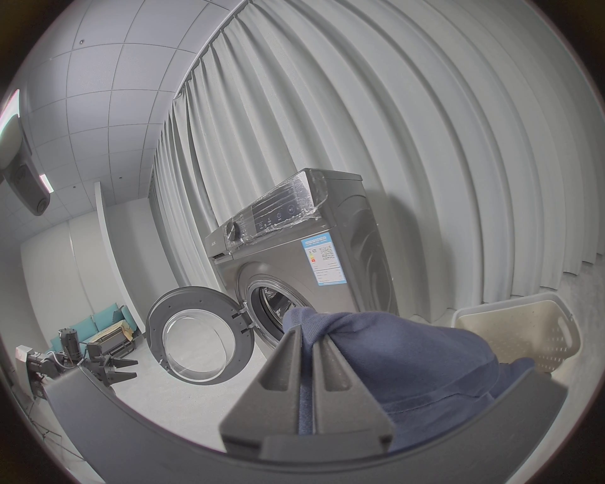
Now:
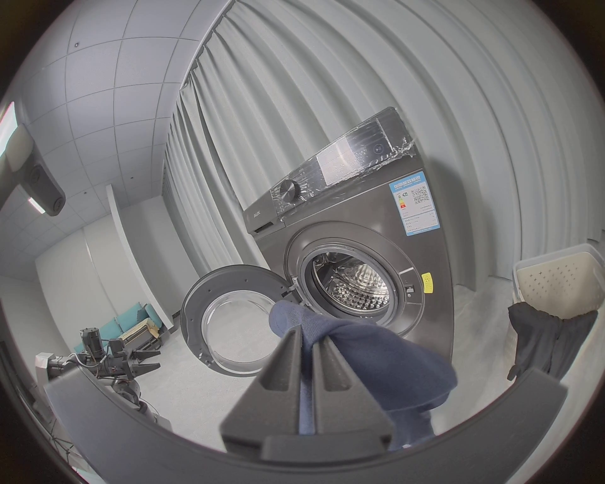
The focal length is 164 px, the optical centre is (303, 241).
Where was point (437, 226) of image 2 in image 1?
[343, 281]
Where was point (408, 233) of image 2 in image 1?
[320, 283]
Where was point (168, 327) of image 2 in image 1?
[142, 331]
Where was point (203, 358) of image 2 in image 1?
[163, 364]
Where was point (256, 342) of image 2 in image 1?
[209, 355]
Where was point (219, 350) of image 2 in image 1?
[177, 359]
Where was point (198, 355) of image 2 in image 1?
[159, 361]
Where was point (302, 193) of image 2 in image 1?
[241, 235]
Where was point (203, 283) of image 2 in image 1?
[165, 299]
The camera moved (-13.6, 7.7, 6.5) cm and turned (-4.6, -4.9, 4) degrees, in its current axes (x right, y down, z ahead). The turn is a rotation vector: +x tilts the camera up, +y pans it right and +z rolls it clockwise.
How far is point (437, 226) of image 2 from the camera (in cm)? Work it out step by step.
Match in image 1: (343, 281)
Lens distortion: too large to triangulate
Estimated depth ~ 25.2 cm
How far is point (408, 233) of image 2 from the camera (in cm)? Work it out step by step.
Match in image 1: (320, 283)
Lens distortion: too large to triangulate
Estimated depth ~ 29.1 cm
